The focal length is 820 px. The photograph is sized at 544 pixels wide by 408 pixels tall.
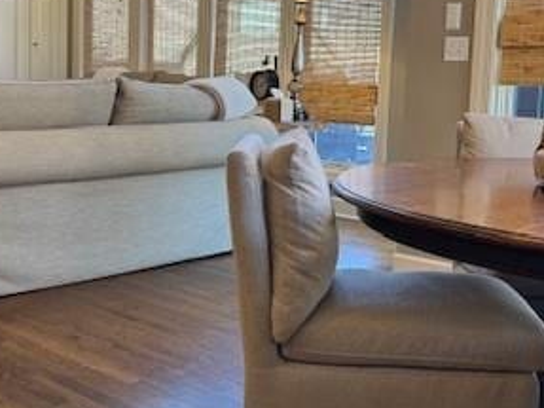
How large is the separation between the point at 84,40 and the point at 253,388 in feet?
20.2

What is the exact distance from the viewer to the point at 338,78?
18.6 feet

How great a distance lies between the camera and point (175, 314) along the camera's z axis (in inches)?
133

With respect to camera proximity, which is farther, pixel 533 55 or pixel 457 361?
pixel 533 55

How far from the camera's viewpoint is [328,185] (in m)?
1.92

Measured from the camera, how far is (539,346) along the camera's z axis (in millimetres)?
1804

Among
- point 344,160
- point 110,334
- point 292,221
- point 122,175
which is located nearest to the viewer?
point 292,221

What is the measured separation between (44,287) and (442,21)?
2344 mm

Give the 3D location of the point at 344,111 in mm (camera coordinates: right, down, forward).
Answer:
(475, -631, 5669)

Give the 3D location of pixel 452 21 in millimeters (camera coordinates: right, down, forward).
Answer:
(879, -905, 4205)

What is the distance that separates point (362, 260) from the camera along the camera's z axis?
4435 millimetres

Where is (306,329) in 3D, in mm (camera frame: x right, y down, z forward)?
(68, 266, 1816)

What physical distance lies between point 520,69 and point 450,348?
2.60 m

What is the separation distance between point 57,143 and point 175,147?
68cm

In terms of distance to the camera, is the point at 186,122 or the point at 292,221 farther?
the point at 186,122

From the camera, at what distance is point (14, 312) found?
326 centimetres

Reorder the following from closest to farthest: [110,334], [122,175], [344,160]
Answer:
[110,334], [122,175], [344,160]

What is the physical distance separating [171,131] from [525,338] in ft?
8.02

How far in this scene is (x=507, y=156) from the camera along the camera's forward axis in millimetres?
2859

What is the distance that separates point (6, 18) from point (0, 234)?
4413 millimetres

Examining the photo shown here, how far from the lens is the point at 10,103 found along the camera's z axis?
3280 mm

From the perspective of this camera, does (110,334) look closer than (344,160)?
Yes

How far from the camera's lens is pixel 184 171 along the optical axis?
4.14 meters
